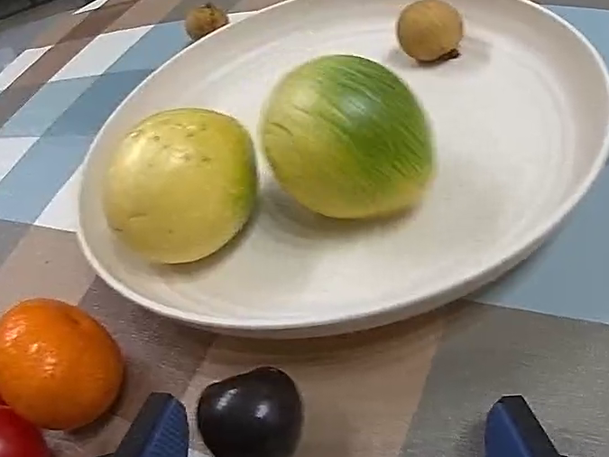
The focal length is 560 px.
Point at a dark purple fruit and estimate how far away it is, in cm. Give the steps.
Location: (251, 418)
Endpoints: (203, 441), (303, 408)
Apparent size = √((303 - 203)² + (441 - 408)²) = 105 px
True size ≈ 2.5 cm
Depth = focal length × true size / apparent size = 560 × 2.5 / 105 = 13.3 cm
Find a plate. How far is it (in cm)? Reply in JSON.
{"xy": [521, 112], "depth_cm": 19.2}
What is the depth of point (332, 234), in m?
0.176
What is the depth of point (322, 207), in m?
0.164
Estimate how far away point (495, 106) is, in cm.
19.9
